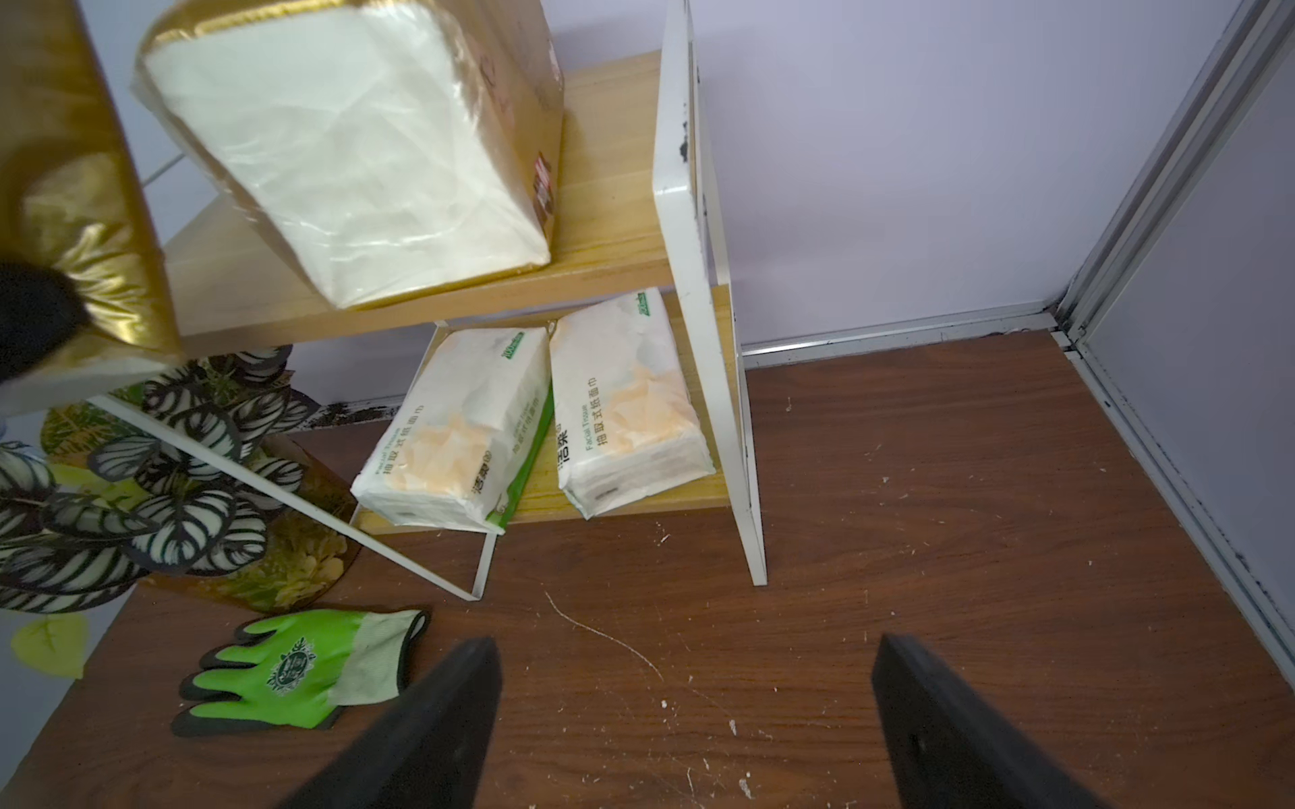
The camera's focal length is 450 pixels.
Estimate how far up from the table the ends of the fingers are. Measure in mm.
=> About 328 millimeters
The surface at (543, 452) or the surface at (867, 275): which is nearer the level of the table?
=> The surface at (867, 275)
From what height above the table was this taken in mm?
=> About 432 millimeters
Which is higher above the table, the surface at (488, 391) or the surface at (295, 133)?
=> The surface at (295, 133)
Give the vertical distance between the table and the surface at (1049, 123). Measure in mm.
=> About 206 millimeters
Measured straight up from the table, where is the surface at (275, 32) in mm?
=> About 418 millimeters
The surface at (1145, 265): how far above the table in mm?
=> About 70 millimeters
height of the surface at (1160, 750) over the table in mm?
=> About 0 millimeters
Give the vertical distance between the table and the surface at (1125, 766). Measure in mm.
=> About 0 millimeters
